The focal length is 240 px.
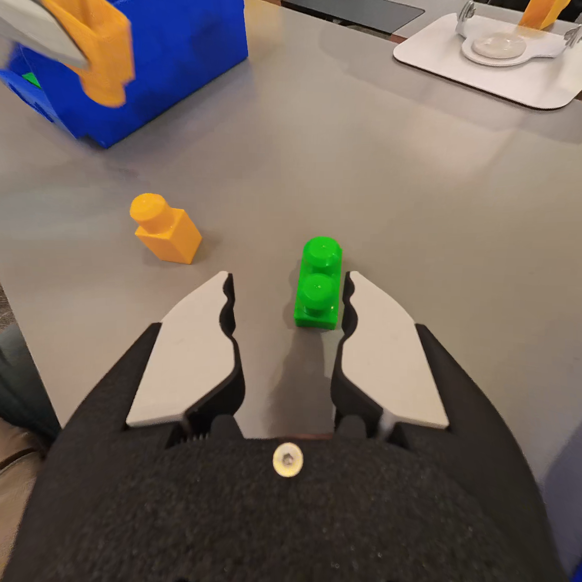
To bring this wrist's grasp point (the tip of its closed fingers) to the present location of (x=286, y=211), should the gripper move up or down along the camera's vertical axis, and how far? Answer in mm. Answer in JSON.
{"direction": "up", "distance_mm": 70}

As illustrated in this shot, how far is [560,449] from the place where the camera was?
0.145m

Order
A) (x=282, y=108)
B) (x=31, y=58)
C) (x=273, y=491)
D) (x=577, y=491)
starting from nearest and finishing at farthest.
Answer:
(x=273, y=491) < (x=577, y=491) < (x=31, y=58) < (x=282, y=108)

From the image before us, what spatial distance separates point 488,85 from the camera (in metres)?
0.296

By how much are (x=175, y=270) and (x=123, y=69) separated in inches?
5.89

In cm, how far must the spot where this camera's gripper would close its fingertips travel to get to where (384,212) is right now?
14.2

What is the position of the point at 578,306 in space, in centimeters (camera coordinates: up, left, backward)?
(-1.1, -21.2, -18.0)

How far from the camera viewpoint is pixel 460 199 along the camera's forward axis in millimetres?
232

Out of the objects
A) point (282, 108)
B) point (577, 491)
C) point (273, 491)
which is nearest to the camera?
point (273, 491)

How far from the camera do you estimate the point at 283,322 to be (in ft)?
0.637

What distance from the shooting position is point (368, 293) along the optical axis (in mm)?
106

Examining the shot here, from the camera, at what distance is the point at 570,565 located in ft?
0.409

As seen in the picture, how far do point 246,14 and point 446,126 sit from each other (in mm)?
455

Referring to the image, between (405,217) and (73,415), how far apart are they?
0.253m

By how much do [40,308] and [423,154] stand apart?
401 millimetres

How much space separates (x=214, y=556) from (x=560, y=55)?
55.6 cm

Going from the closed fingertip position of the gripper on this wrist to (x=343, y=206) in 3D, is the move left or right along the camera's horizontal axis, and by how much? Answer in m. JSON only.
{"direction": "right", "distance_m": 0.052}

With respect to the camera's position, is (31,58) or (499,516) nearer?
(499,516)

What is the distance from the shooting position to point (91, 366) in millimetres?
191

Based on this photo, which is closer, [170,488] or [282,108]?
[170,488]

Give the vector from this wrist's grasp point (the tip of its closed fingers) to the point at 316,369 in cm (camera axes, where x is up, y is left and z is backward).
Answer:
(-6.6, -1.9, -3.3)

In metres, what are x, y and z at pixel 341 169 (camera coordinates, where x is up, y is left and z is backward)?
(0.130, -0.054, -0.262)

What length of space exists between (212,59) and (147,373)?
0.448m

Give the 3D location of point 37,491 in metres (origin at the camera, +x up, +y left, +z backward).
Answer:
(-0.039, 0.050, -0.048)

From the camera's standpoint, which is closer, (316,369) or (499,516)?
(499,516)

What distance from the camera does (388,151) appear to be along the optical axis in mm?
268

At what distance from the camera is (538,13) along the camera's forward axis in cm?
33.5
